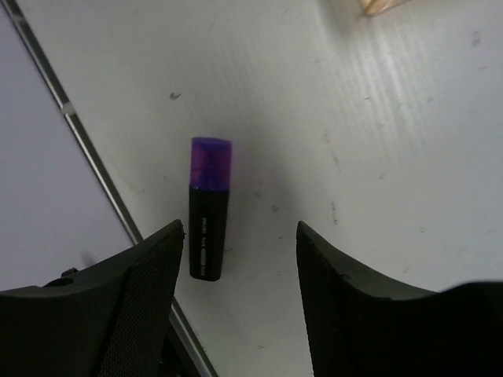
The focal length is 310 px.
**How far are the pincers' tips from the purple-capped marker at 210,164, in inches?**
Distance is 2.5 inches.

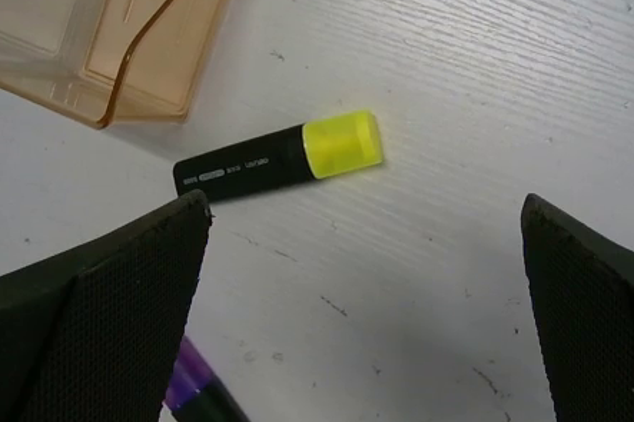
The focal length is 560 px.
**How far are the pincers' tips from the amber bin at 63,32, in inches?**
Distance is 9.5 inches.

